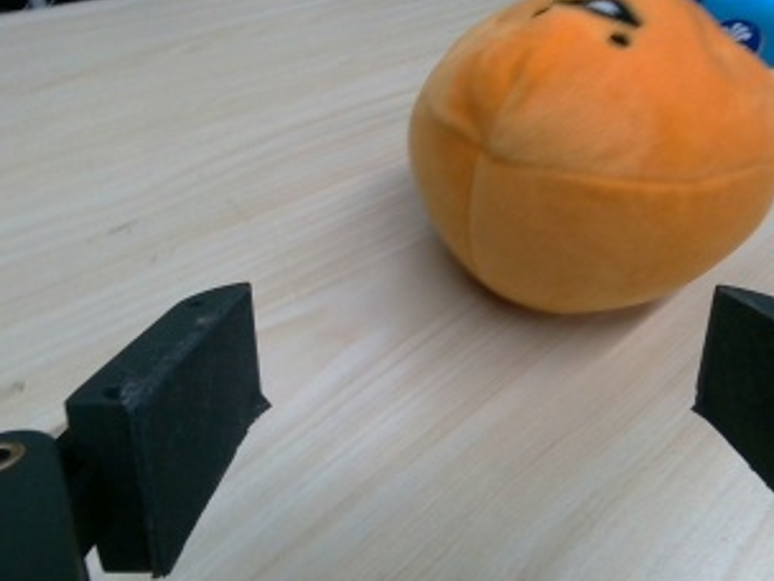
Q: What's the plush toy at x=604, y=136's width in millimeters? Number only.
A: 109
Q: How far into the scene is the plush toy at x=604, y=136, counting from the camera in millimeters? Number only.
A: 145
